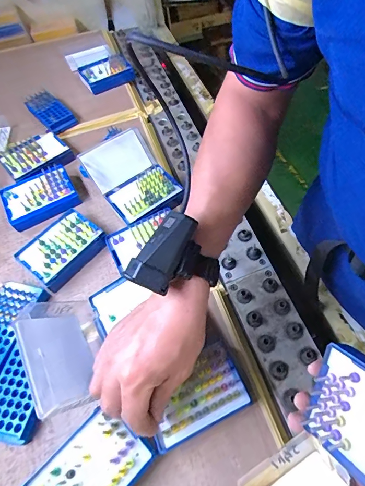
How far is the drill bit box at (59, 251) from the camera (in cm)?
48.2
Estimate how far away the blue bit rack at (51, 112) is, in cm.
67.2
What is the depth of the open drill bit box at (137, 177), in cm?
53.4
